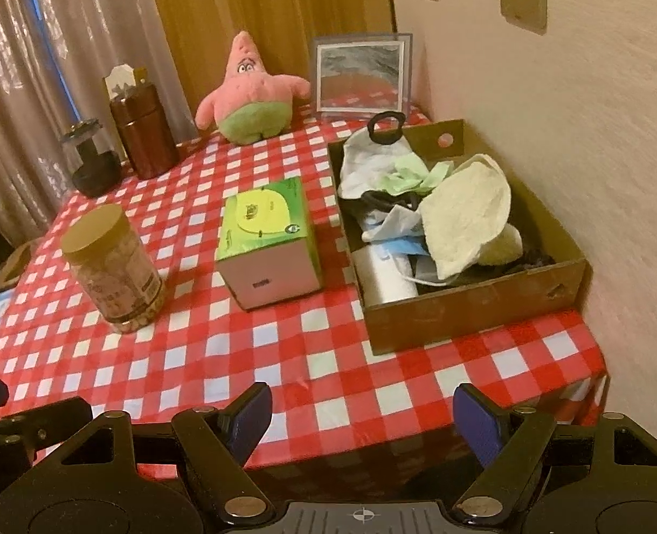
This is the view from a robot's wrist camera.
3D dist the cream towel near (467, 215) to the cardboard box near (477, 307) - 8.6 centimetres
distance camera to the surface at (610, 200) - 27.1 centimetres
closer to camera (the cardboard box near (477, 307) vs the surface at (203, 255)) - the cardboard box near (477, 307)
depth reading for the cream towel near (467, 215) - 35.6 centimetres
the surface at (97, 18) z distance from camera - 128.8 centimetres
